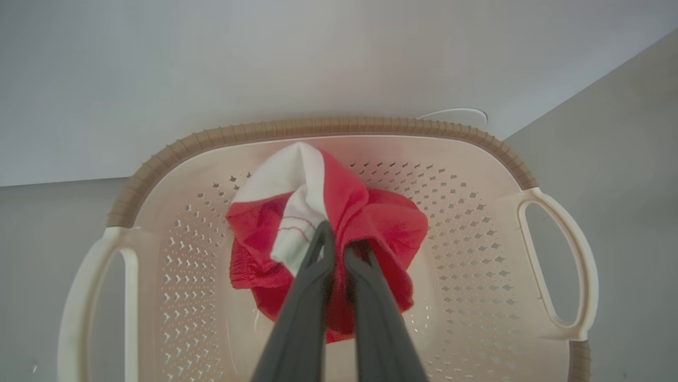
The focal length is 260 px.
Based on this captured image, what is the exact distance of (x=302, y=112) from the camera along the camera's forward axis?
17.1 centimetres

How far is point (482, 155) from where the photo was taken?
0.632ft

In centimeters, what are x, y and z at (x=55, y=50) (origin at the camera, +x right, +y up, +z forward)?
(-11.5, 5.5, 9.7)

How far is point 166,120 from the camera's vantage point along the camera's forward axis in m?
0.157

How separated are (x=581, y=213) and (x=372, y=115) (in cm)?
46.8

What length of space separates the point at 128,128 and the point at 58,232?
0.660ft

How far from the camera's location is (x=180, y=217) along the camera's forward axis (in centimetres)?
19.3

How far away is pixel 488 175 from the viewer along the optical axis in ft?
0.671

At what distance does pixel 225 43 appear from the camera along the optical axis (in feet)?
0.362

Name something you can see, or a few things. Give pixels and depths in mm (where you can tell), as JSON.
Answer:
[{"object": "fabric", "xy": [381, 222]}, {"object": "basket wall", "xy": [465, 212], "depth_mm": 239}]

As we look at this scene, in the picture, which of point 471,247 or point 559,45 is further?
point 471,247

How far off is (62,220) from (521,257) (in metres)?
0.437

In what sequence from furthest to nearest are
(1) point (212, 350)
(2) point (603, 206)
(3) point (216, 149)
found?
1. (2) point (603, 206)
2. (1) point (212, 350)
3. (3) point (216, 149)

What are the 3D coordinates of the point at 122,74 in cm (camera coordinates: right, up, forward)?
(-10.1, 5.2, 11.6)

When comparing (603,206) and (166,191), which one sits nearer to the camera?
(166,191)

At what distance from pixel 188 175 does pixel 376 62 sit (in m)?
0.141

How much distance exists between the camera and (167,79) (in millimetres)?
125

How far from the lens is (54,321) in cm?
22.8
